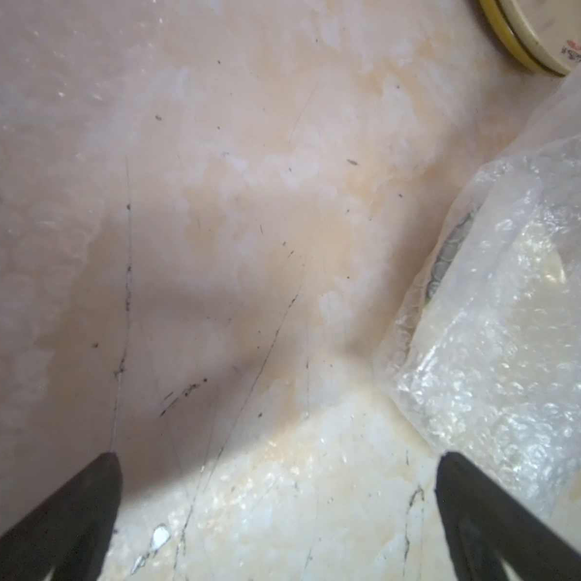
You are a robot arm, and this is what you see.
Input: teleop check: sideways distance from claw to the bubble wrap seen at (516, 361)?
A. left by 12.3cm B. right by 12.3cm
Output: B. right by 12.3cm
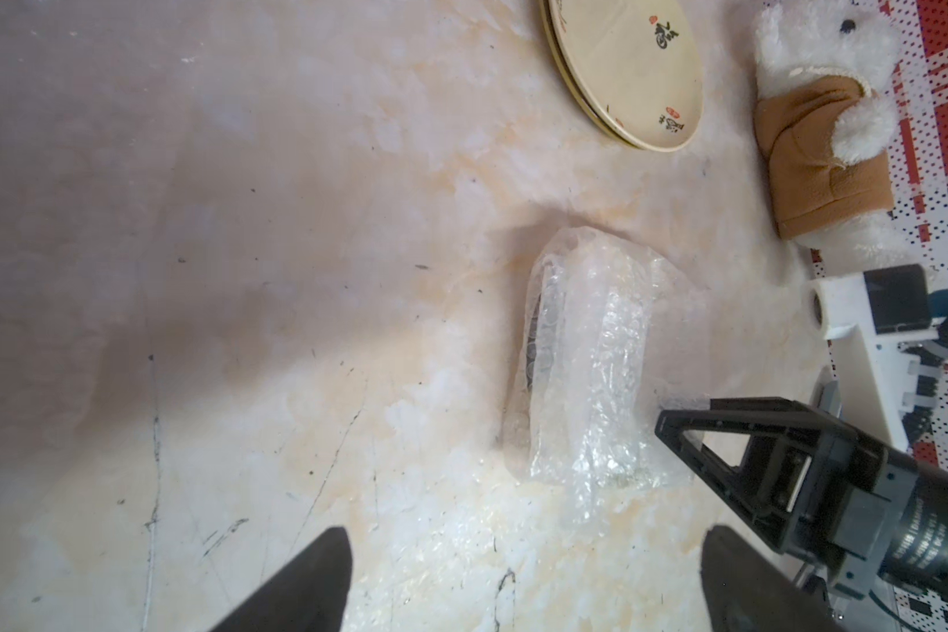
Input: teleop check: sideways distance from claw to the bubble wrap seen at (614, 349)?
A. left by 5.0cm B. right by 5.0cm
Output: B. right by 5.0cm
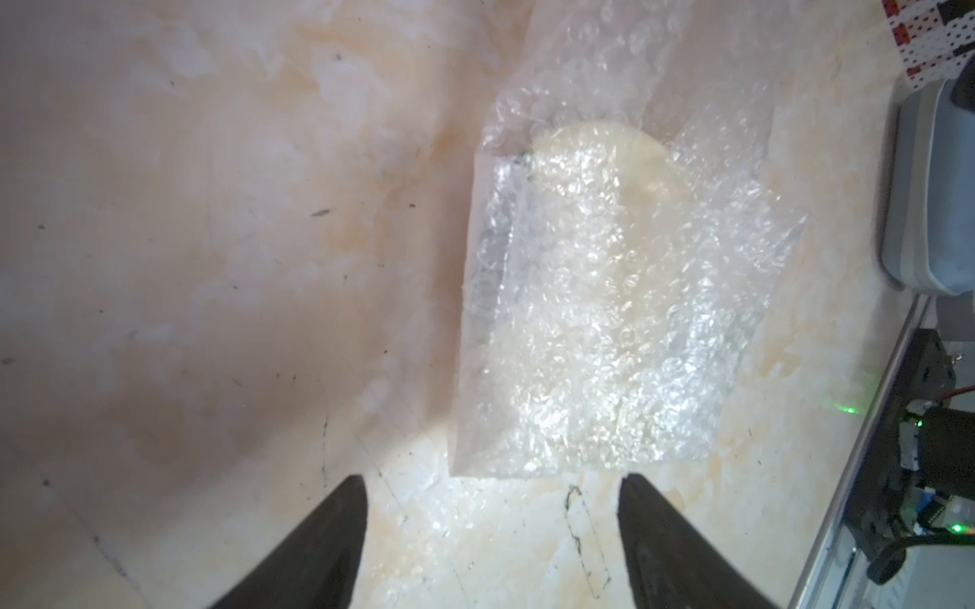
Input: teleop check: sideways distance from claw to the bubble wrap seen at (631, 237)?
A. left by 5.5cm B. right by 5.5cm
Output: B. right by 5.5cm
